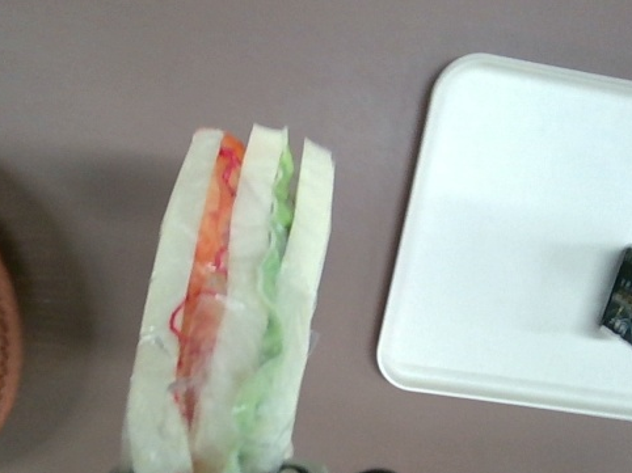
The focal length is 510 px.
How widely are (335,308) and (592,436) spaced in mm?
266

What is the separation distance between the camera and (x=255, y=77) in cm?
38.0

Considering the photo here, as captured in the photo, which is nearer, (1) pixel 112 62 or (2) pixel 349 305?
(1) pixel 112 62

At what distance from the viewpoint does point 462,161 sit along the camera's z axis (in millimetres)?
400

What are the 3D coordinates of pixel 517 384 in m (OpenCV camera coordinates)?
(0.174, 0.129, 0.440)

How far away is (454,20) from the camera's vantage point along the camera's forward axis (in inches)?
15.08

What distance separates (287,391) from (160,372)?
3.1 cm

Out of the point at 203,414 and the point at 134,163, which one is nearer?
the point at 203,414

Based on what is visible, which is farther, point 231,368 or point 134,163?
point 134,163

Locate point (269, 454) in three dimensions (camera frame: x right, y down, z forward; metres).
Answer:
(-0.011, 0.050, 0.112)

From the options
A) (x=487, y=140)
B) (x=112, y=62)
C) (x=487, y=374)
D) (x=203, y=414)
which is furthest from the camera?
(x=487, y=374)

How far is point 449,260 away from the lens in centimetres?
41.5

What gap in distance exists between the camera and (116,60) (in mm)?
370

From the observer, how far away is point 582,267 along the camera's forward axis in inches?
16.67

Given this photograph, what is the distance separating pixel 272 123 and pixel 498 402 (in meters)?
0.306

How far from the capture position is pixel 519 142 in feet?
1.315

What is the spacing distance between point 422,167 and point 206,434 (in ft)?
1.061

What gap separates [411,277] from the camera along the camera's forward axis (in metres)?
0.415

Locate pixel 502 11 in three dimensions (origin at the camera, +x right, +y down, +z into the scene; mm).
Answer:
(135, -163, 384)

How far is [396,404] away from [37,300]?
31.2 centimetres

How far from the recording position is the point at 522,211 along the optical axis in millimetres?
411

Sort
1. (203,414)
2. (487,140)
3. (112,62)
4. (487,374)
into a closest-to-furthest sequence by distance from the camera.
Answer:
(203,414) < (112,62) < (487,140) < (487,374)

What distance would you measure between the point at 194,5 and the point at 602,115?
12.38 inches
